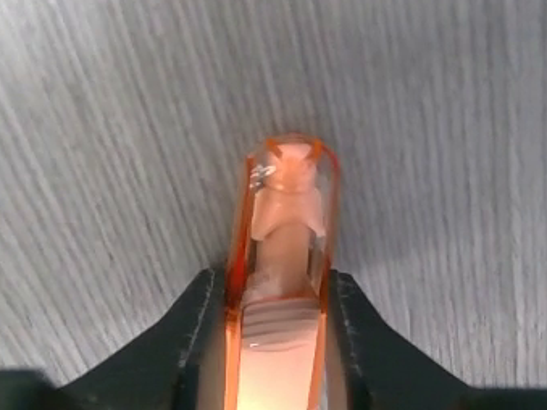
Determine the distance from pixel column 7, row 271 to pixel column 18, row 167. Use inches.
Around 1.0 in.

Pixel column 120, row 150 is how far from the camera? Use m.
The camera is 0.132 m from pixel column 120, row 150.

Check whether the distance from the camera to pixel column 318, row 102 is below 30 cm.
yes

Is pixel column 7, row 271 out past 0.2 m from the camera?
no

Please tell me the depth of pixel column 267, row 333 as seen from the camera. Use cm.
13.6 cm from the camera.

